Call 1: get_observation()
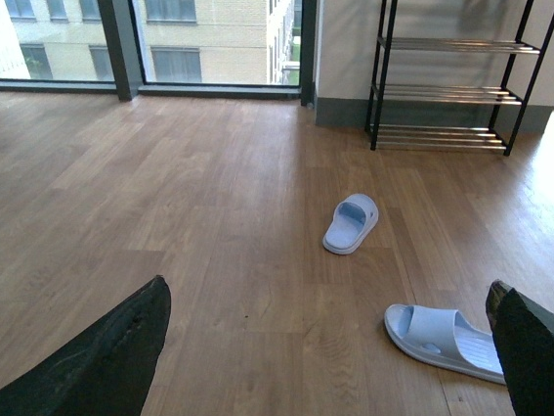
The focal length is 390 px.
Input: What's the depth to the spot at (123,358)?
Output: 7.8 centimeters
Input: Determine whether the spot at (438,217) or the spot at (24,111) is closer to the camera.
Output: the spot at (438,217)
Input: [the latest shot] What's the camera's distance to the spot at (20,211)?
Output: 106.5 centimeters
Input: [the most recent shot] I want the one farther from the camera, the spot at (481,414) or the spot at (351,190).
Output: the spot at (351,190)
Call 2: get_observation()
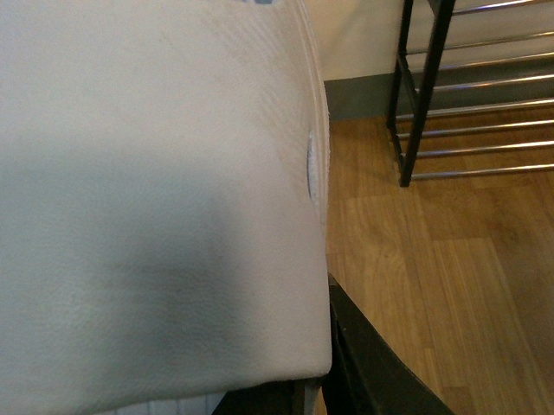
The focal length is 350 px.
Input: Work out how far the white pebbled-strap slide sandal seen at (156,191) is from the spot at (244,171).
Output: 1.5 centimeters
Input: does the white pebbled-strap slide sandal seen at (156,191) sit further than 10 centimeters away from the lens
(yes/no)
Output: no
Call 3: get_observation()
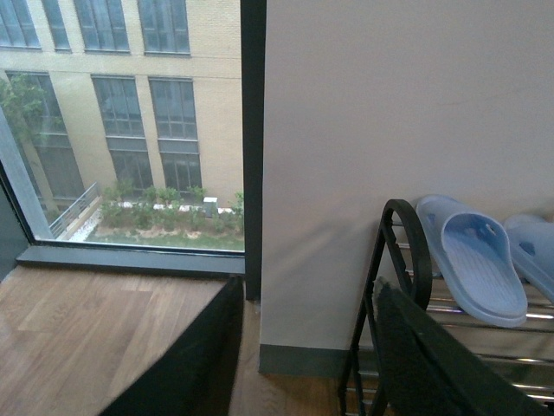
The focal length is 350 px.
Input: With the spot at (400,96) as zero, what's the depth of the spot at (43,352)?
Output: 42.3 centimeters
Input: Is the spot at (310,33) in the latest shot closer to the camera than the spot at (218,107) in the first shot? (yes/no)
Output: yes
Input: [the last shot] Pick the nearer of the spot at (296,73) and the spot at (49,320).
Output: the spot at (296,73)
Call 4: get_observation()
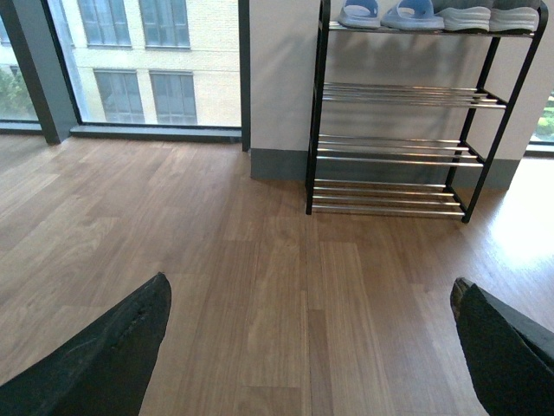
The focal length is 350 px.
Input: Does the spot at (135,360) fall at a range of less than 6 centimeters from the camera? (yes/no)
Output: no
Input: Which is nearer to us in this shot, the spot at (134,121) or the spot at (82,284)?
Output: the spot at (82,284)
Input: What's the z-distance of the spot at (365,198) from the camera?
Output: 113.6 centimeters
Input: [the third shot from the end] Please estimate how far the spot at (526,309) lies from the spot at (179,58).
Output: 66.4 centimeters
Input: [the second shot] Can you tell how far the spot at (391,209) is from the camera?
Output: 67.0 centimeters
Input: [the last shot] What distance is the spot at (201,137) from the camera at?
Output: 153.4 centimeters
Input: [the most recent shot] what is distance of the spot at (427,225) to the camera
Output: 102.3 centimeters
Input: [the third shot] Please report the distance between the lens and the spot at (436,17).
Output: 41.1 centimeters
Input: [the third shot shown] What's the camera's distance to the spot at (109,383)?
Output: 81.2 centimeters
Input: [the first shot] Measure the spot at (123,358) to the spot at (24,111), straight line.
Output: 208.5 centimeters
